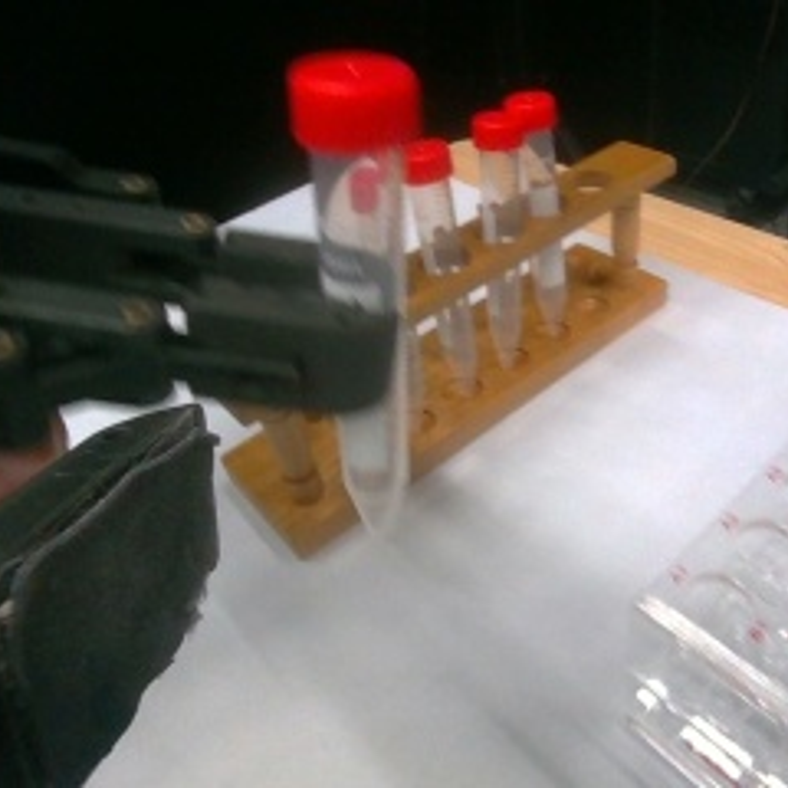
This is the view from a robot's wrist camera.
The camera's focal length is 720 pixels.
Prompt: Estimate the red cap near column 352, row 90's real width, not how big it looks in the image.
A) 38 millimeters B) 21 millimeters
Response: B

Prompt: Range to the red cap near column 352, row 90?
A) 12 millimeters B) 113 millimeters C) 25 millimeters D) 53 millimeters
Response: B

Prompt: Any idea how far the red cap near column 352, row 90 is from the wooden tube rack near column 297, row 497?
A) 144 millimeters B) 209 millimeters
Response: B

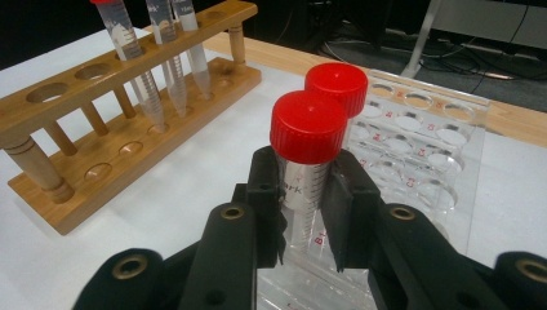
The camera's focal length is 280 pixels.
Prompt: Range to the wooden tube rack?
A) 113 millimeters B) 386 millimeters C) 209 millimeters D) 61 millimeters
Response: C

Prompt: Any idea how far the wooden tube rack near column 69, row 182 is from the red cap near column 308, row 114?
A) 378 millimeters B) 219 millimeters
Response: B

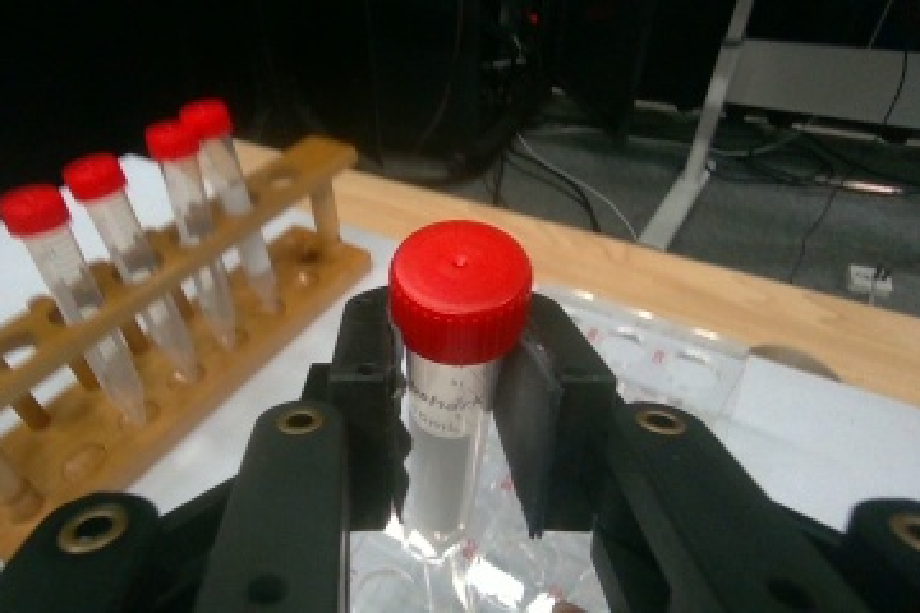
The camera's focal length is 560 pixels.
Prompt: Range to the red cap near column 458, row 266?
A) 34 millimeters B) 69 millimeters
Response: B

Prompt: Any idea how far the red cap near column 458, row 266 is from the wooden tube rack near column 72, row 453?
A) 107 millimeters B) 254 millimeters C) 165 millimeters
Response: B

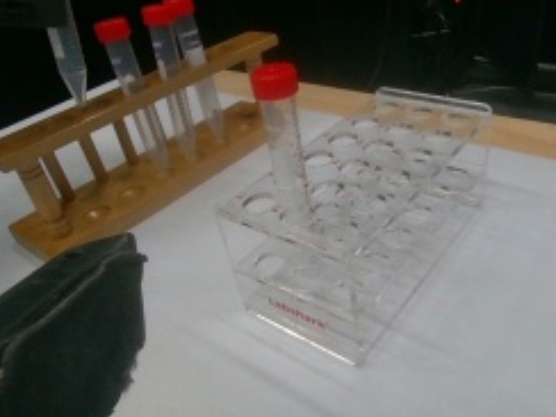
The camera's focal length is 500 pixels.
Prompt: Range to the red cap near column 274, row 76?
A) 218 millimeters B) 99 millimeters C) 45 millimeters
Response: A

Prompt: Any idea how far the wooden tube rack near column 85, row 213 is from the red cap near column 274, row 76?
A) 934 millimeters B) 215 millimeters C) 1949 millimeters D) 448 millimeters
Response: B

